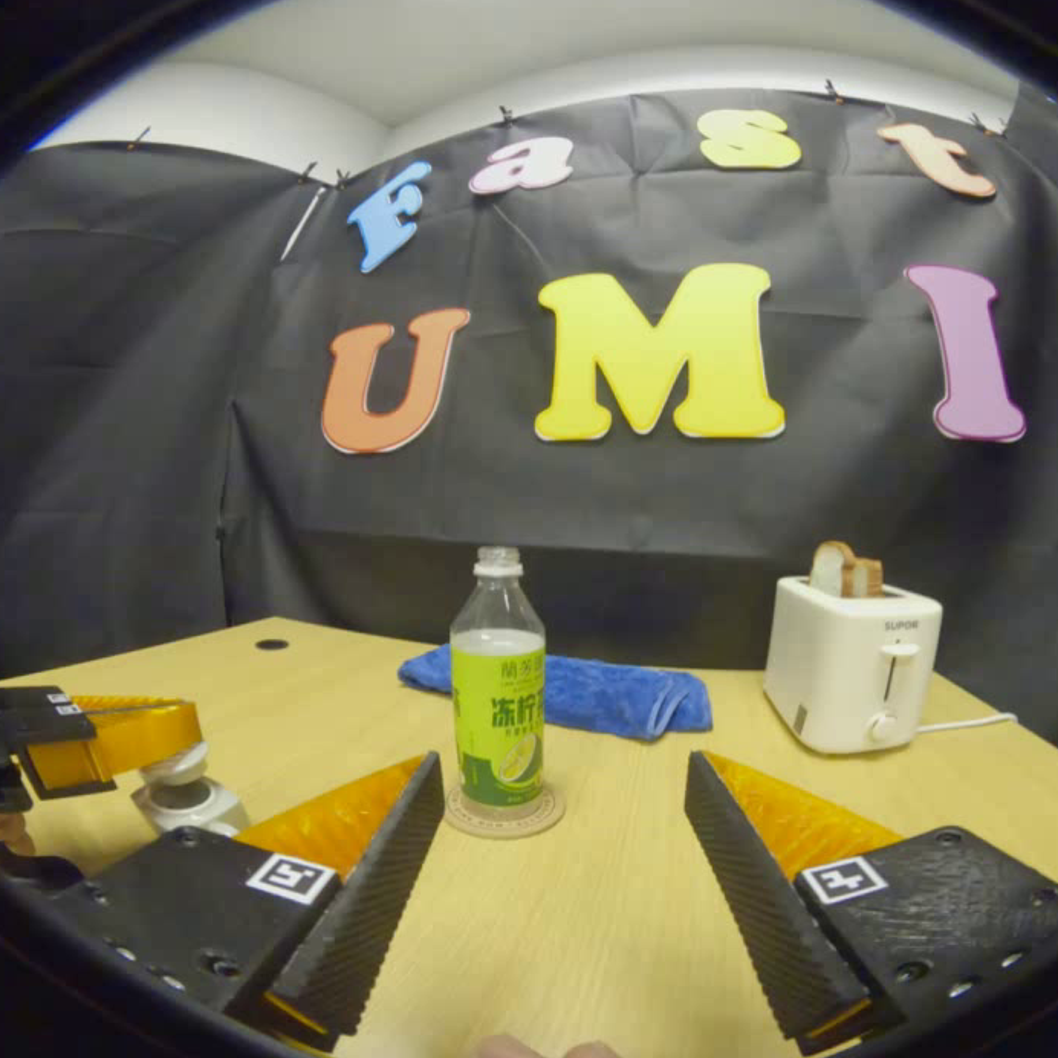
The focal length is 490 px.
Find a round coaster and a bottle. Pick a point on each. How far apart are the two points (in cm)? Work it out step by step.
Round coaster: pixel (476, 818), depth ≈ 28.9 cm
Bottle: pixel (496, 627), depth ≈ 28.8 cm
Offset across the image ≈ 16.2 cm
Depth offset = 28.9 − 28.8 = 0.1 cm
Total distance = √(offset across the image² + depth offset²) = √(16.2² + 0.1²) = 16.2 cm
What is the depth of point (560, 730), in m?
0.46
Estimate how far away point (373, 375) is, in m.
0.79
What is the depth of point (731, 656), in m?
0.62
